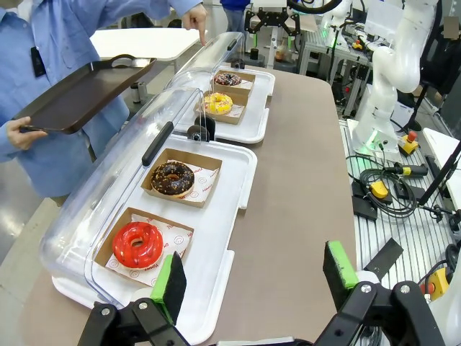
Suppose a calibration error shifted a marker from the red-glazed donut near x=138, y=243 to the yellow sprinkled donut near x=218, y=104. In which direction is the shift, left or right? Right.
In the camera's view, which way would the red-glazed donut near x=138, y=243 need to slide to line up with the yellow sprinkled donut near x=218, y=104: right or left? Right.
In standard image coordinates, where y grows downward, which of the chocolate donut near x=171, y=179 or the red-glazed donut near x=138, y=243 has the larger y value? The red-glazed donut.
